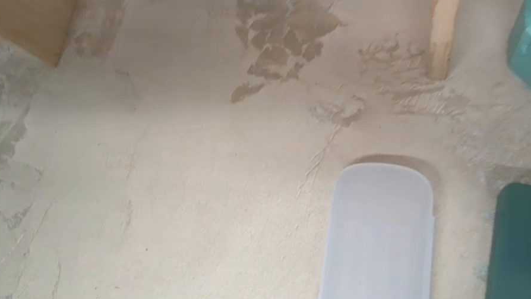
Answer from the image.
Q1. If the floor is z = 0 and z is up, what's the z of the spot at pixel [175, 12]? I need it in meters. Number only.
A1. 0.000

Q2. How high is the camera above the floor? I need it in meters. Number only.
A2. 0.311

